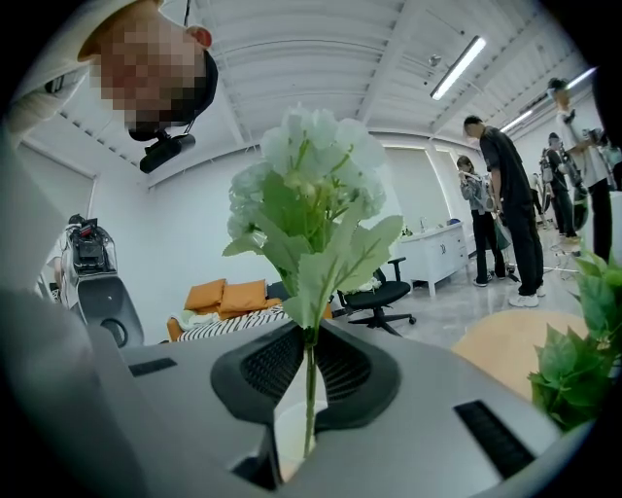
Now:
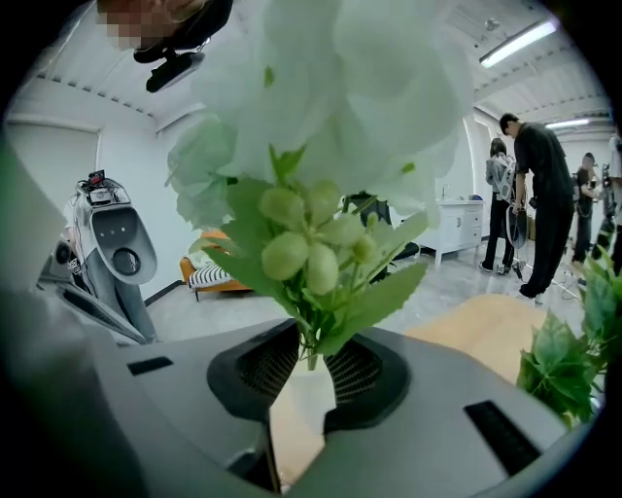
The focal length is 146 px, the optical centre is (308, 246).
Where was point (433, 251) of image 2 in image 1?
[425, 282]
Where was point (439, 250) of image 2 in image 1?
[431, 280]
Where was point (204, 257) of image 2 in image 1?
[192, 317]
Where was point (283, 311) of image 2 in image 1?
hidden
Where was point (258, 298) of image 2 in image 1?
hidden
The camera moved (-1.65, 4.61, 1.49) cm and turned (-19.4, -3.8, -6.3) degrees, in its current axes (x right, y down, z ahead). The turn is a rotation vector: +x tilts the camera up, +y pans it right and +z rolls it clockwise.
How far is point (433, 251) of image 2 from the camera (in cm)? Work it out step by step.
In image 1: (425, 282)
Lens distortion: too large to triangulate
Depth by eye: about 185.4 cm
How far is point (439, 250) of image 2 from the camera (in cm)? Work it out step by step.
In image 1: (431, 280)
Lens distortion: too large to triangulate
Depth by eye: about 142.8 cm
